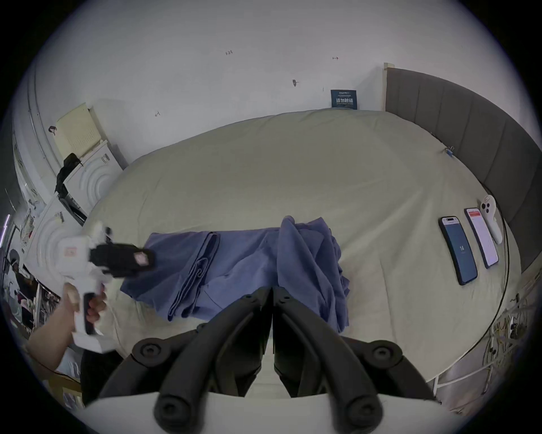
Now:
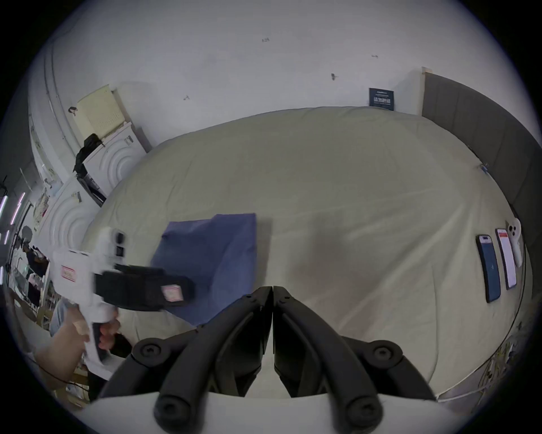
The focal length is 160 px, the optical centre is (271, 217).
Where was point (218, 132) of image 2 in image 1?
[186, 146]
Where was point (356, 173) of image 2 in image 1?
[303, 173]
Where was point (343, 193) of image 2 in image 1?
[288, 193]
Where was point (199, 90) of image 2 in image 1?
[169, 106]
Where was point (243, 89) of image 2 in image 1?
[210, 103]
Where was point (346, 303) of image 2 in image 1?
hidden
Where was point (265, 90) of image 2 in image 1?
[230, 101]
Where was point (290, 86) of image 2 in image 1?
[254, 95]
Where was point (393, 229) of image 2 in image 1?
[337, 221]
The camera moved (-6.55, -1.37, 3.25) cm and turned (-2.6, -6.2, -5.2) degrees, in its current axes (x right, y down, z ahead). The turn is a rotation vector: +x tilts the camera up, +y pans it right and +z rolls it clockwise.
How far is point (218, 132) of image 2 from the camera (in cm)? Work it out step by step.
In image 1: (186, 146)
Lens distortion: too large to triangulate
Depth by eye ≈ 76.5 cm
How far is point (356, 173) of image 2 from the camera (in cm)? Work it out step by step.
In image 1: (303, 173)
Lens distortion: too large to triangulate
Depth by eye ≈ 32.4 cm
